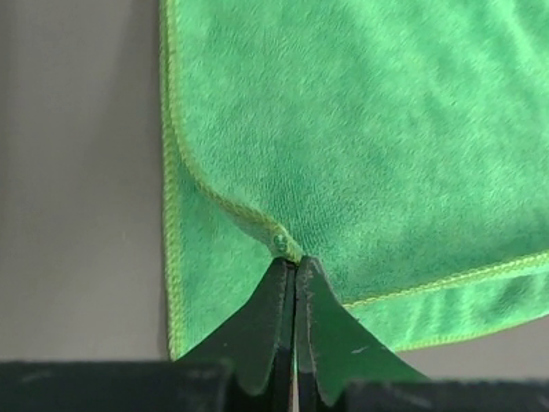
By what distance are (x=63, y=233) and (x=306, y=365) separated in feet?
0.48

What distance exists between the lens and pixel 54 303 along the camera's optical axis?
20.1 centimetres

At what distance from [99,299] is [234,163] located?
0.243 feet

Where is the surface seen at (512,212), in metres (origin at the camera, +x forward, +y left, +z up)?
(0.270, -0.122, -0.004)

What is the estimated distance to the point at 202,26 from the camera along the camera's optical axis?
8.27 inches

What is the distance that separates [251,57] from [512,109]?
143mm

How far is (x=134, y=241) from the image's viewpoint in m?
0.21

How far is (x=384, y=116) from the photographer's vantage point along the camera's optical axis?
24.2 centimetres

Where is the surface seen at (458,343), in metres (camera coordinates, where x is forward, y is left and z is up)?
(0.290, -0.101, -0.075)

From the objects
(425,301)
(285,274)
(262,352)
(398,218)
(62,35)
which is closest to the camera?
(262,352)

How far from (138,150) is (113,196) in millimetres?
20

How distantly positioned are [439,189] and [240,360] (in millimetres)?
194

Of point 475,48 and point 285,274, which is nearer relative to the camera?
point 285,274

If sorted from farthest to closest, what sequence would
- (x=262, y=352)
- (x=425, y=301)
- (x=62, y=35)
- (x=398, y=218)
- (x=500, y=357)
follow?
(x=500, y=357), (x=425, y=301), (x=398, y=218), (x=62, y=35), (x=262, y=352)

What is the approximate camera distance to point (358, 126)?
0.24 meters

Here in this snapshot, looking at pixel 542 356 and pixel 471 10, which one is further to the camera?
pixel 542 356

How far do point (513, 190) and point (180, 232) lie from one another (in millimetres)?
170

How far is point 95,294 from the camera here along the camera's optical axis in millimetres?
207

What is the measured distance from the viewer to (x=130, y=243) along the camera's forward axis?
210 mm

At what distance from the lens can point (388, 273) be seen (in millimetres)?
245

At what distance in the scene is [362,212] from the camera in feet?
0.78

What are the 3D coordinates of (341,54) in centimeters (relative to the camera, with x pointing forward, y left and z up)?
(23.2, -2.9, 6.6)

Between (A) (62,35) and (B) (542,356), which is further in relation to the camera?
(B) (542,356)
